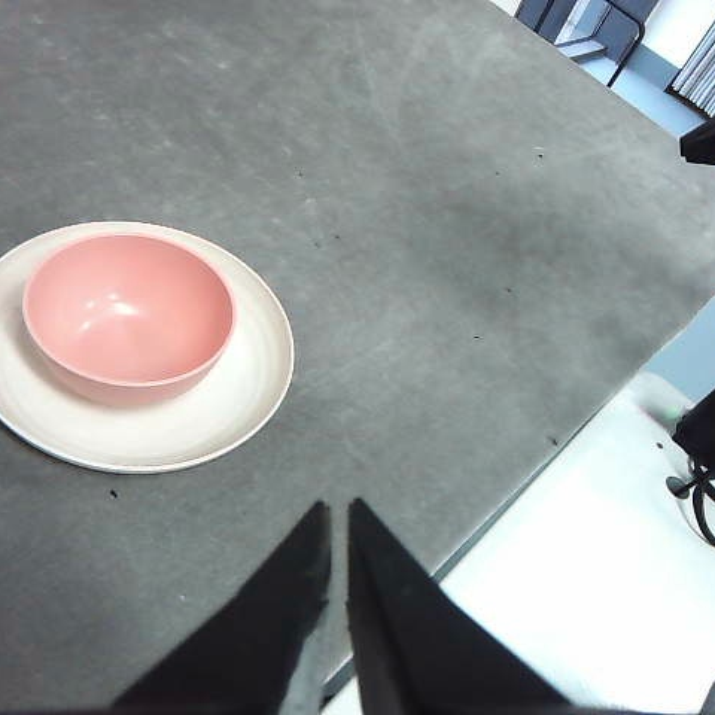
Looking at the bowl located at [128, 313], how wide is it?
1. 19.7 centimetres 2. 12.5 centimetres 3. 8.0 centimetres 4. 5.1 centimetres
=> 2. 12.5 centimetres
